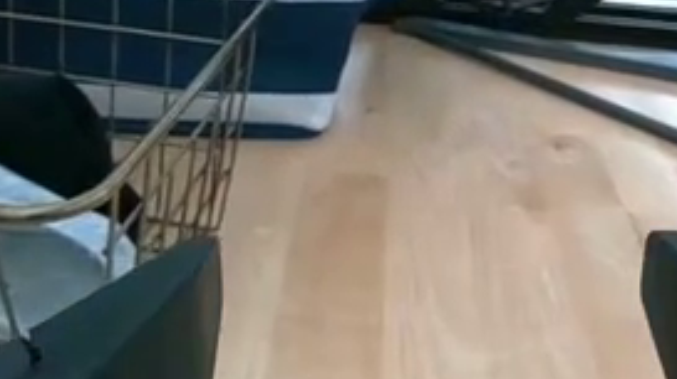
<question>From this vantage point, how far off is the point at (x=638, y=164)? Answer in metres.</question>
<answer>0.516 m</answer>
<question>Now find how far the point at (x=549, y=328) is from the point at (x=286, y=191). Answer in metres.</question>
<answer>0.164 m</answer>
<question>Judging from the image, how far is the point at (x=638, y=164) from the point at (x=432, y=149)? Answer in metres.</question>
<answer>0.134 m</answer>
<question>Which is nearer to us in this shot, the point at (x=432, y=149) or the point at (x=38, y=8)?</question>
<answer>The point at (x=38, y=8)</answer>
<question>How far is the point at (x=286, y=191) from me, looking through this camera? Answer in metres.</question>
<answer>0.455 m</answer>
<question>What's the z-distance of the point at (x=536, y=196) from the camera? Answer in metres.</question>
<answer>0.473 m</answer>
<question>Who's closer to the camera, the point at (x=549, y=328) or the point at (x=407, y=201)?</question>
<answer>The point at (x=549, y=328)</answer>
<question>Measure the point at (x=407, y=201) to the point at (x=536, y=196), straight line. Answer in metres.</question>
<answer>0.079 m</answer>
